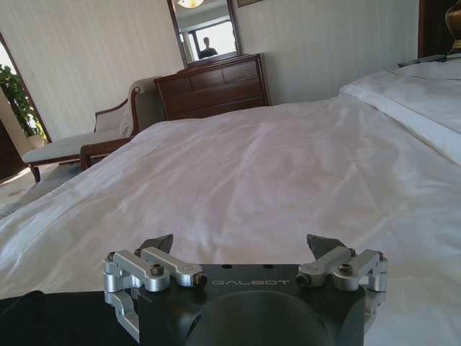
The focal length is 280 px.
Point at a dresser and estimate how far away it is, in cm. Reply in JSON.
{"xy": [231, 84], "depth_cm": 290.4}
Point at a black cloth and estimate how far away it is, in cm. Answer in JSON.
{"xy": [34, 318], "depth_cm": 34.2}
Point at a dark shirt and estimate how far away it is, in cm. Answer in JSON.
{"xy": [209, 52], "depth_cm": 324.0}
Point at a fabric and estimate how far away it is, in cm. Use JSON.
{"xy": [66, 147], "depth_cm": 331.9}
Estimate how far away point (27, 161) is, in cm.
344.8
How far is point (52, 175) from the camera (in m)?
3.761
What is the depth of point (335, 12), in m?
2.880
